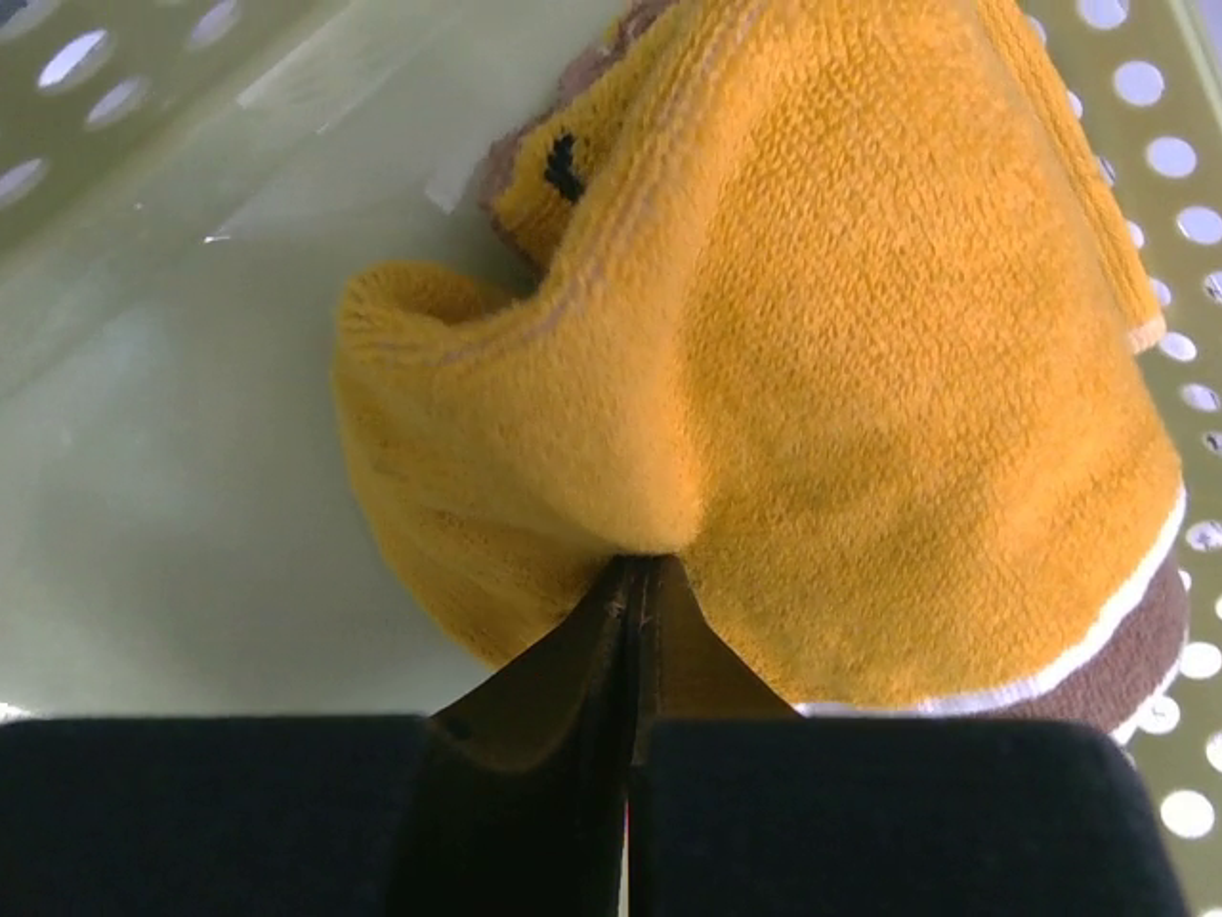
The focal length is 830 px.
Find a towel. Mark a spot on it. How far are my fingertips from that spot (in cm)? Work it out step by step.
Where the fingertips would meet: at (638, 572), depth ≈ 14.9 cm
Towel: at (804, 386), depth ≈ 12.5 cm
Forward = object depth - fingertip depth = 12.5 - 14.9 = -2.4 cm
Right of the fingertips ≈ 2.6 cm
Down from the fingertips ≈ -3.1 cm
Total distance = sqrt(forward^2 + right^2 + down^2) = sqrt((-2.4)^2 + 2.6^2 + (-3.1)^2) = 4.7 cm
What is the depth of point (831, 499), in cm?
12.9
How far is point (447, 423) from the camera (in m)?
0.12
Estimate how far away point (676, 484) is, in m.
0.13
